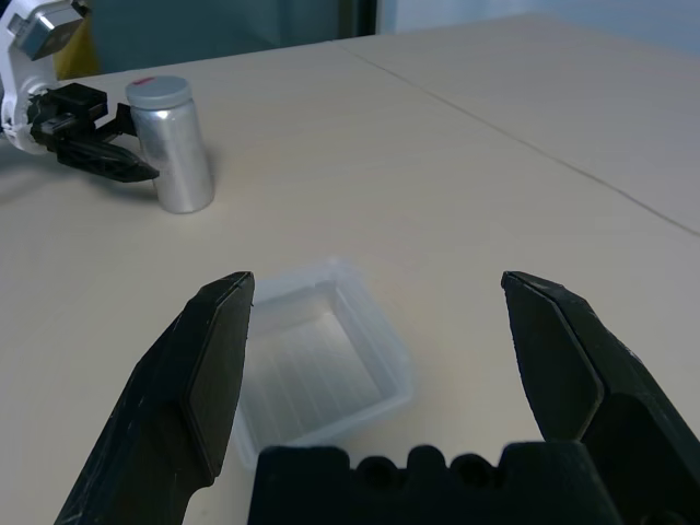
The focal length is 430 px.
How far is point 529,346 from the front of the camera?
0.11 metres

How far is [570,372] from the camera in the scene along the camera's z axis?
8.7cm

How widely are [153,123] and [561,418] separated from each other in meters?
0.36

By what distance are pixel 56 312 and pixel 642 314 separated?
441 millimetres

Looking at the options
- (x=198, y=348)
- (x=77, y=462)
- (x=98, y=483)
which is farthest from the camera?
(x=77, y=462)

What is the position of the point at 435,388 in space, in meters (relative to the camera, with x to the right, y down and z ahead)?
(0.061, 0.083, 0.278)

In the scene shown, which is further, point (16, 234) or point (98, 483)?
point (16, 234)

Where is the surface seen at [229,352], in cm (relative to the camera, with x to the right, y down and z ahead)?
(-2.7, 2.2, 10.2)

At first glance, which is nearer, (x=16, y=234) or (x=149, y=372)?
(x=149, y=372)

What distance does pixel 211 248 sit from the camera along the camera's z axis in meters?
0.38

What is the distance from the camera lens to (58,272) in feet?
1.13

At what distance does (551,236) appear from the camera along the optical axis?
398 mm

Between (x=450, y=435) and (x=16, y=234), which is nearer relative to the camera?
(x=450, y=435)

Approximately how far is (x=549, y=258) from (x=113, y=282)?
365mm

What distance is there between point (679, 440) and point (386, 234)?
33.5 cm

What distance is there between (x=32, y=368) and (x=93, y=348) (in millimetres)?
36

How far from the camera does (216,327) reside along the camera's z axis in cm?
9.5

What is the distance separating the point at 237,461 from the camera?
0.24m

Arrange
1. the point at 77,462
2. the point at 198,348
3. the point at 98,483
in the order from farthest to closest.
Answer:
the point at 77,462, the point at 198,348, the point at 98,483

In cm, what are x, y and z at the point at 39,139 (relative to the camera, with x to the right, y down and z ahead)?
(-25.7, -10.4, 36.2)

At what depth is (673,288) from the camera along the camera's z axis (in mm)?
351

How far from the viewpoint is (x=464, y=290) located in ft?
1.14

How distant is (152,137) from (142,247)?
0.310 feet
